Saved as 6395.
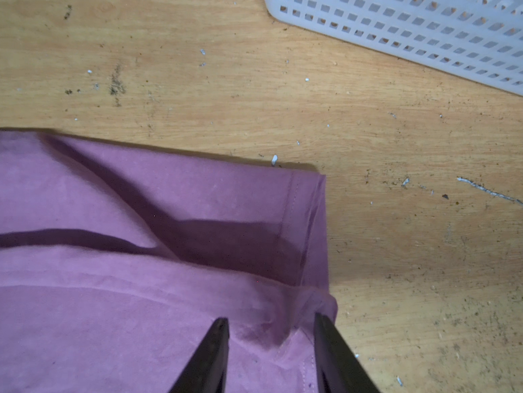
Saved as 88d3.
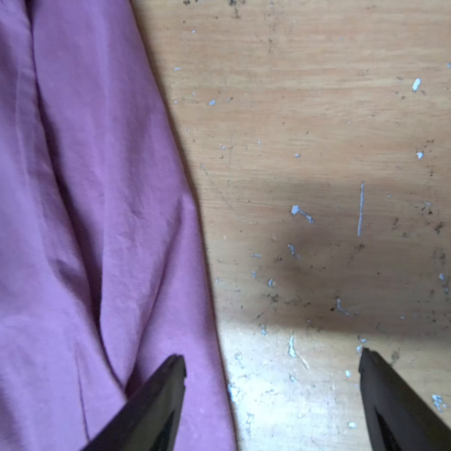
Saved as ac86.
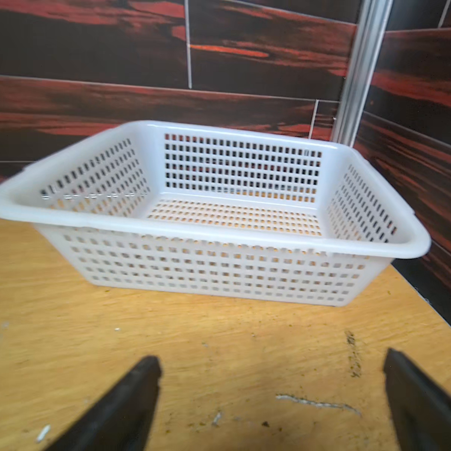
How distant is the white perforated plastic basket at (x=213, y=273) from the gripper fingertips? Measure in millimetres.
143
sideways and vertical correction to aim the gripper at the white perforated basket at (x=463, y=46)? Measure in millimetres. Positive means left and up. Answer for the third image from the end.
[-144, 109]
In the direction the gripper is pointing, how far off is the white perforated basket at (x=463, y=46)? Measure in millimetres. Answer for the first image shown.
132
